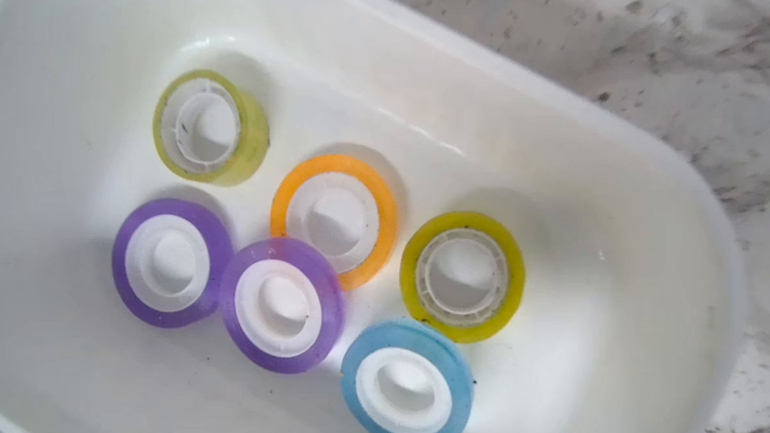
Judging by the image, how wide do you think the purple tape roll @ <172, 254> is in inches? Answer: 2.0in.
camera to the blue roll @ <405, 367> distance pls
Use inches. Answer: 7.4in.
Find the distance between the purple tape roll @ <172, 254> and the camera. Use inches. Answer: 7.8in.
